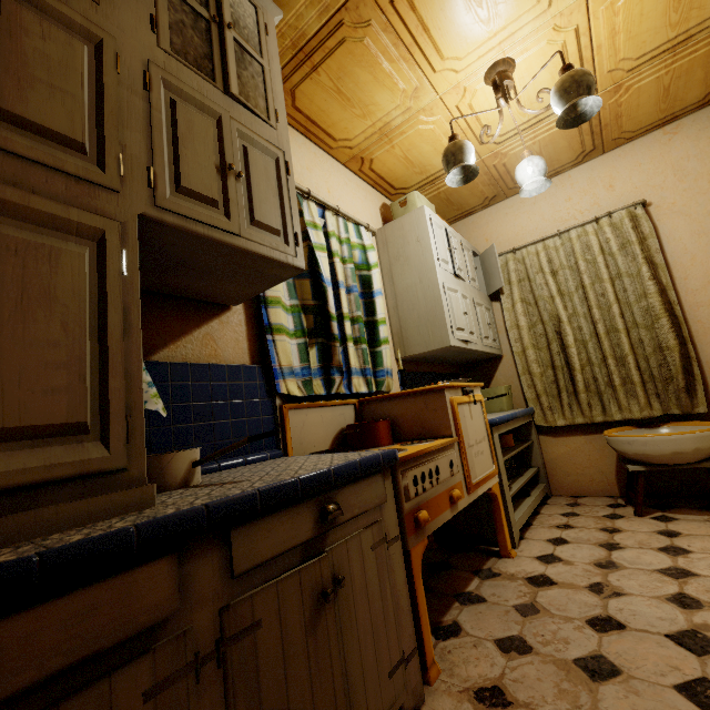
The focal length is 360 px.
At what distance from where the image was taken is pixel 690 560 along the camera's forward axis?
5.90 feet

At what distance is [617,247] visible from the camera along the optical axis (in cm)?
297

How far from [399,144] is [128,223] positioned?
2.39 meters

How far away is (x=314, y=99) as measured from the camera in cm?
222

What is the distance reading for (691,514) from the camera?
238cm

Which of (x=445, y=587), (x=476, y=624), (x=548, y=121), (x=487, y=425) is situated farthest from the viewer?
(x=548, y=121)

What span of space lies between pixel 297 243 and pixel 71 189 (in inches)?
28.5

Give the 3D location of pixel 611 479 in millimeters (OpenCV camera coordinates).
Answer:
(2173, 1056, 3004)

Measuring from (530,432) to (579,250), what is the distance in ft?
5.53

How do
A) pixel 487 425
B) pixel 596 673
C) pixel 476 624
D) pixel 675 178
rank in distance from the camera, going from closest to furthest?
pixel 596 673 < pixel 476 624 < pixel 487 425 < pixel 675 178

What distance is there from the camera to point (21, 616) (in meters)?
0.49

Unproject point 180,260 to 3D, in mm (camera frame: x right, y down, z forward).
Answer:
(-586, -318, 1190)

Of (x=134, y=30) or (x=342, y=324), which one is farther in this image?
(x=342, y=324)

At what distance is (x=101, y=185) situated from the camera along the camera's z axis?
87 centimetres

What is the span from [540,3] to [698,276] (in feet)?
7.43

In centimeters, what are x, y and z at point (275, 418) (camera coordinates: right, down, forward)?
(-38, 31, 172)

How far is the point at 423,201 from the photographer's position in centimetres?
298

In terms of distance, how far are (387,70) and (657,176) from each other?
245cm

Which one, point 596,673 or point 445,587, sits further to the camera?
point 445,587

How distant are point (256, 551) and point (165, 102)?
129 centimetres

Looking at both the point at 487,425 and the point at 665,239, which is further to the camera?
the point at 665,239

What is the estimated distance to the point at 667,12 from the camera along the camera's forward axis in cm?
200

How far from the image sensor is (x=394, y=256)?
287cm
